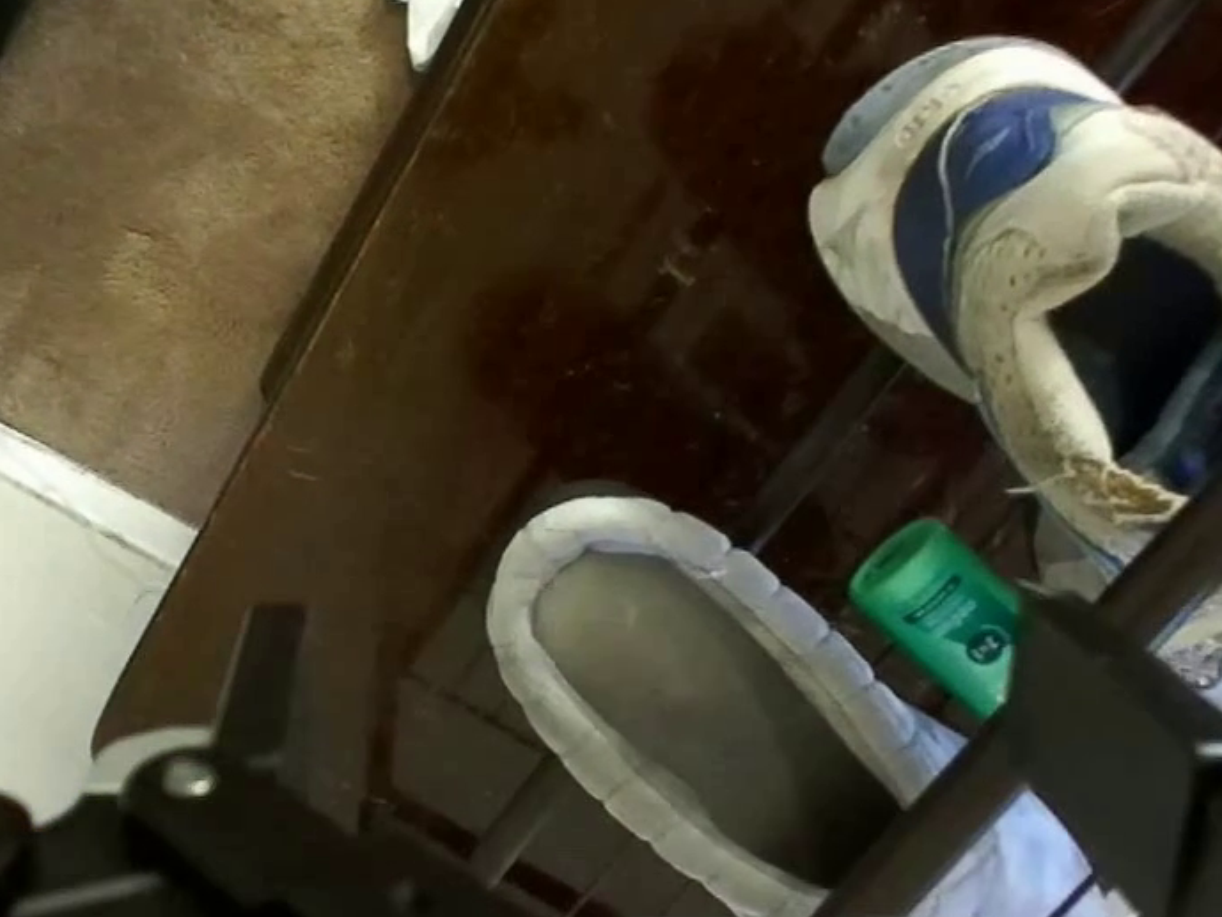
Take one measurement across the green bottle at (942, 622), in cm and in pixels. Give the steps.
Actual size ~ 3.6 cm
Opposite edges: (912, 655), (991, 571)
Apparent size = sqrt((991 - 912)**2 + (655 - 571)**2) = 115 px
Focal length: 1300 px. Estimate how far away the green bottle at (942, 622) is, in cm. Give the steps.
Depth = focal length * actual size / apparent size = 1300 * 3.6 / 115 = 40.7 cm
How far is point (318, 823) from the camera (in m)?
0.107
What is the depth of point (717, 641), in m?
0.405
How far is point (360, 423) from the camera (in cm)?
57.3
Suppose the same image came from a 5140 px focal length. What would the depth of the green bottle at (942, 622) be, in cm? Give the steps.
Depth = focal length * actual size / apparent size = 5140 * 3.6 / 115 = 160.9 cm
